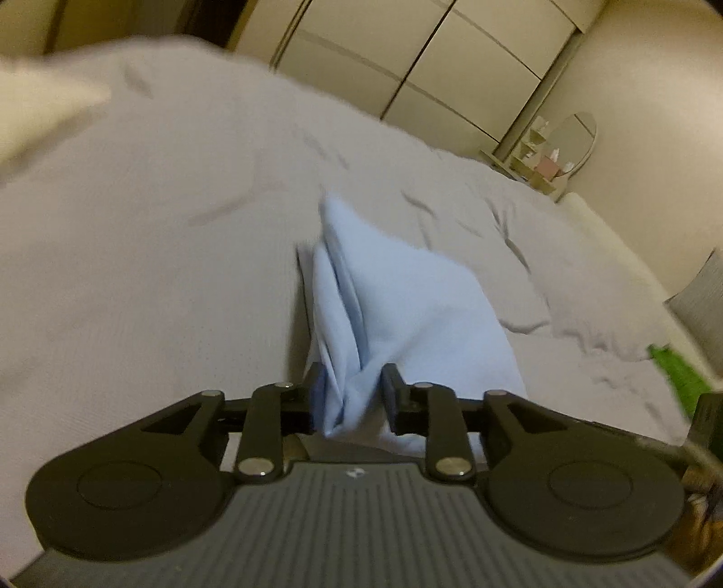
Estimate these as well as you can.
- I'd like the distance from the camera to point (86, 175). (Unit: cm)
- about 23.7cm
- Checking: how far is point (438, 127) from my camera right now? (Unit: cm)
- about 201.5cm
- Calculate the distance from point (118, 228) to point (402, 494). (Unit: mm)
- about 280mm
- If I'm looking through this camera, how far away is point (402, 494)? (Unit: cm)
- about 5.4cm
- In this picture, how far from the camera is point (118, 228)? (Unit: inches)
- about 8.7in
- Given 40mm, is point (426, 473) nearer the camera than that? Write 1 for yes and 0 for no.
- 0
